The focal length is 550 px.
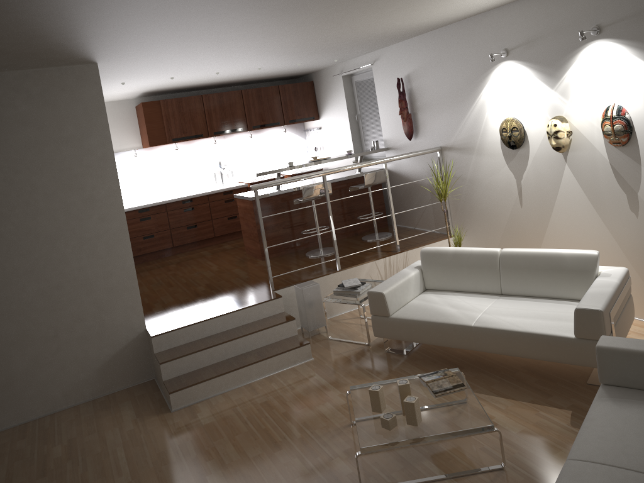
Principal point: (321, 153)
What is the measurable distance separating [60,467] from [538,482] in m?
3.01

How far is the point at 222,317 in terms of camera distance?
16.1 ft

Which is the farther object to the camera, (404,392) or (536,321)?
(536,321)

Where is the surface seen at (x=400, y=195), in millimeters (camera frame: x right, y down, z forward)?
(1038, 559, 7245)

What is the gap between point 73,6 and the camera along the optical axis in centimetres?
288

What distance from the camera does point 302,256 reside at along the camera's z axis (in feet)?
21.5

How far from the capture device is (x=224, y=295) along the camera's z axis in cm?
548

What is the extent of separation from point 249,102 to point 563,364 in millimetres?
5780

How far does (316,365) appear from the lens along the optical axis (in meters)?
4.60

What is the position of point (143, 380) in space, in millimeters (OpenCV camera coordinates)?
(-1563, 1988, 4827)

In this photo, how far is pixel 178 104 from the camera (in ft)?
26.1

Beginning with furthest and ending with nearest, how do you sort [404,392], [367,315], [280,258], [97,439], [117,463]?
[280,258] > [367,315] > [97,439] > [117,463] > [404,392]

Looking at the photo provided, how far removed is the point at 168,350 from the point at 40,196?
1.66 metres

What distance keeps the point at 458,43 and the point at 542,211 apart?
1.92m

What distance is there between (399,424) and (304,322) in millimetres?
2247

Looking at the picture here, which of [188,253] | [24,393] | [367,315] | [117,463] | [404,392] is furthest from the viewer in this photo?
[188,253]

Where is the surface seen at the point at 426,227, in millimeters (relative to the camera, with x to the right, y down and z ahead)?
(1298, 930, 6868)

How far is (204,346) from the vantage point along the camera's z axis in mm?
4619

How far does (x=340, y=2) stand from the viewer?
3846mm

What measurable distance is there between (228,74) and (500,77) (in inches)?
137

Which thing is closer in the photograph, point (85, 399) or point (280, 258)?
point (85, 399)

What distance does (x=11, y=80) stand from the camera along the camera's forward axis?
443 centimetres

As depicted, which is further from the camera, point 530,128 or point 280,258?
point 280,258
